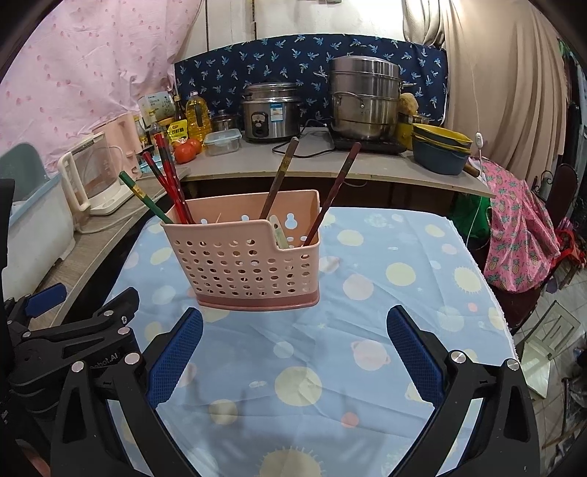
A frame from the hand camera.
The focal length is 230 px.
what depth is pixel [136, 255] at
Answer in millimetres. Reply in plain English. Relative to the camera, pixel [136, 255] sits at a depth of 413 mm.
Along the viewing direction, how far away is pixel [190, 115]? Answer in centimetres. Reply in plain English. The depth of pixel [190, 115] is 80.6 cm.
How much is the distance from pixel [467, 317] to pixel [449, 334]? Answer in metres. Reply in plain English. The distance from pixel [467, 317] to pixel [449, 334] is 0.052 m.
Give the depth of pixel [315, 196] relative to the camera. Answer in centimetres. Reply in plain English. Measured from the camera, pixel [315, 196] is 26.7 cm away.
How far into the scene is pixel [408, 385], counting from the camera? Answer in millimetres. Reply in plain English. Along the camera's viewing axis, pixel [408, 385] is 208 mm out.
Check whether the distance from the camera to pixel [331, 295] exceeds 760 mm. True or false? False.
